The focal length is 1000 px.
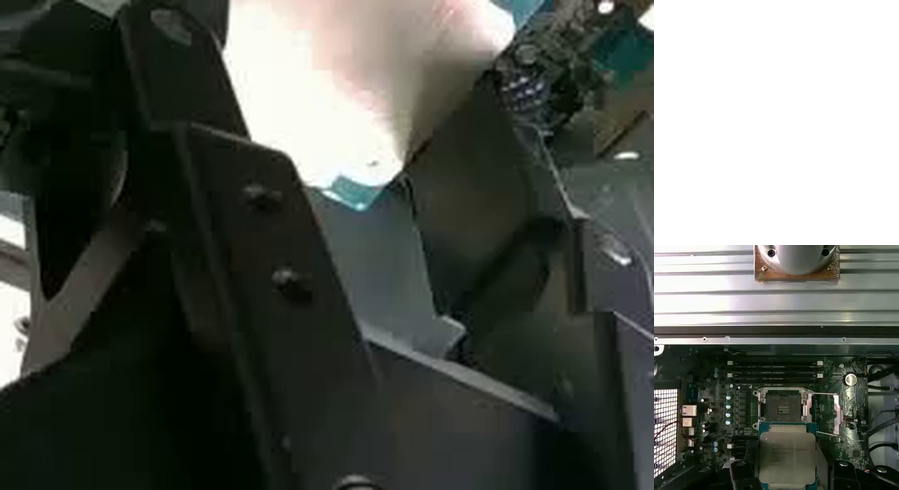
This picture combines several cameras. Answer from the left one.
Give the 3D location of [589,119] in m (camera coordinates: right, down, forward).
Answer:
(0.094, -0.045, 0.360)

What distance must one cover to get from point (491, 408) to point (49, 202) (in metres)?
0.05

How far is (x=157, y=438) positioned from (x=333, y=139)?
93 mm

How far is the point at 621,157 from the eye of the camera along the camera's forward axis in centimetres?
34.9

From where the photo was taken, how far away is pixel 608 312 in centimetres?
10.5

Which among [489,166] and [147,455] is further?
[489,166]

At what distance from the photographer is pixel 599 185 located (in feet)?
1.10

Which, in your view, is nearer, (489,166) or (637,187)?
(489,166)

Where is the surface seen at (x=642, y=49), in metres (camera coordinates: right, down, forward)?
(0.112, -0.070, 0.356)

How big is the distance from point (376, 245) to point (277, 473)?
243 mm

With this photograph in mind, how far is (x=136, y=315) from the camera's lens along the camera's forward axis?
0.280 ft

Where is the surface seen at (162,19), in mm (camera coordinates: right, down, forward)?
(-18, -25, 108)

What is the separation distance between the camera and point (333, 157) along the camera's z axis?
0.526 feet

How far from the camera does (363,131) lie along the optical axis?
0.516ft

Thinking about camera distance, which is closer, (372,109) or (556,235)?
(556,235)

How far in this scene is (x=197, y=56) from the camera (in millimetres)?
105

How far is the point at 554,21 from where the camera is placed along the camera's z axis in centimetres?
36.0

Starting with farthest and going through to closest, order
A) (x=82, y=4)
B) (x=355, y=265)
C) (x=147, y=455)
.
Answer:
(x=355, y=265), (x=82, y=4), (x=147, y=455)

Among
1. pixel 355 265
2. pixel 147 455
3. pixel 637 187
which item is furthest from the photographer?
pixel 637 187

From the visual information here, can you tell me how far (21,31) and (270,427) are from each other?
0.05 metres

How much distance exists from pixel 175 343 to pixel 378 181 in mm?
91

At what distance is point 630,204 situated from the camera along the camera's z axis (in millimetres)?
325

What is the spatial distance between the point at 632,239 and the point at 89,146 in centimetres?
24.0
